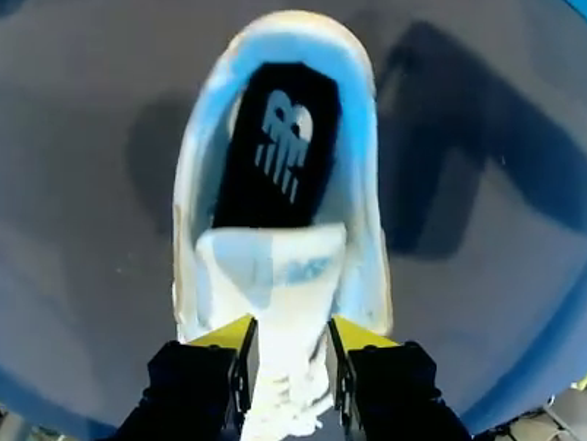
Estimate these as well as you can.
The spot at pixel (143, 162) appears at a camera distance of 19.6 centimetres.
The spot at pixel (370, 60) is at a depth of 19.8 centimetres.
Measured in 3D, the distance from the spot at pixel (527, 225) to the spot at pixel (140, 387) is 41.8 centimetres.
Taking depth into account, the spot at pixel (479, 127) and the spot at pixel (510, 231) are 11.0 centimetres apart.
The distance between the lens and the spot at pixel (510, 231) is 25.0 centimetres.
